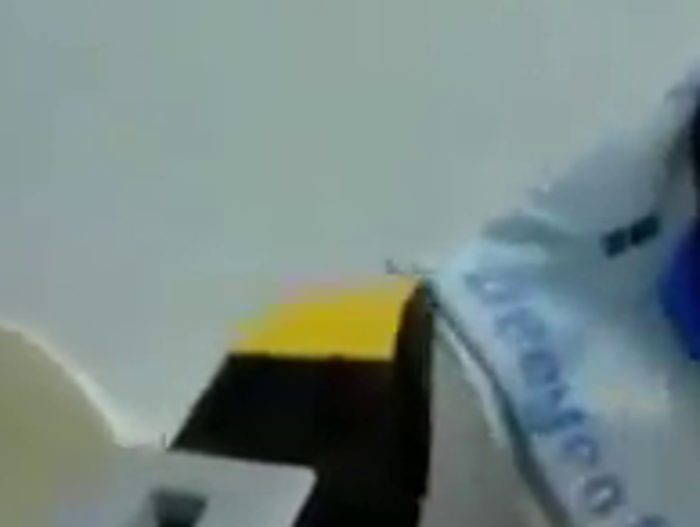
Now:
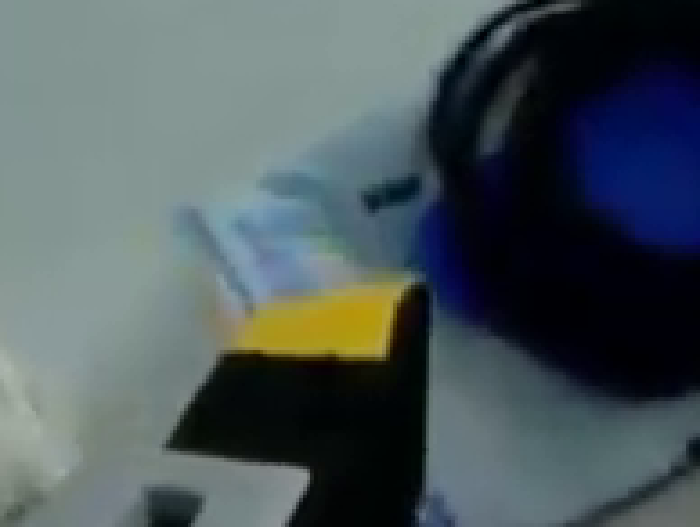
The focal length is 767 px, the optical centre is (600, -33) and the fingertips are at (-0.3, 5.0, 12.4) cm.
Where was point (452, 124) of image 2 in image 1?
out of view
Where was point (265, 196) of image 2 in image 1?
[493, 246]
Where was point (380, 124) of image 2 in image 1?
[614, 157]
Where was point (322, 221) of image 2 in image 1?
[560, 271]
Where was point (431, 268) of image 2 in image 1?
[673, 312]
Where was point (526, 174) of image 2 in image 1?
out of view
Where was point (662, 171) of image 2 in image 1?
out of view
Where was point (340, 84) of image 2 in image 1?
[546, 107]
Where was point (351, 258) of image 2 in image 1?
[592, 310]
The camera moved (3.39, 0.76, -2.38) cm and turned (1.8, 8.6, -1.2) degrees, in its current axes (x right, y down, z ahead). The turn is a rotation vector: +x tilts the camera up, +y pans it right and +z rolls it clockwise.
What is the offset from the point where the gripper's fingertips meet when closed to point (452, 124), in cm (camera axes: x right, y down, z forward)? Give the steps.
In image 1: out of view, so can't triangulate
Depth ≈ 18.5 cm
Right of the camera ≈ -3.7 cm
Down from the camera ≈ 3.9 cm
From the fingertips = (right, down, depth) - fingertips = (-3.7, 3.9, 18.5) - (-0.3, 5.0, 12.4) = (-3.4, -1.1, 6.1) cm
Would the fingertips close on that exact spot? no
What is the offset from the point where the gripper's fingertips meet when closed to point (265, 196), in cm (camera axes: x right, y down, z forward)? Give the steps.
In image 1: (493, 246)
Lens distortion: too large to triangulate
Depth ≈ 17.1 cm
Right of the camera ≈ -8.3 cm
Down from the camera ≈ 5.7 cm
From the fingertips = (right, down, depth) - fingertips = (-8.3, 5.7, 17.1) - (-0.3, 5.0, 12.4) = (-8.0, 0.7, 4.7) cm
Would the fingertips close on that exact spot? no
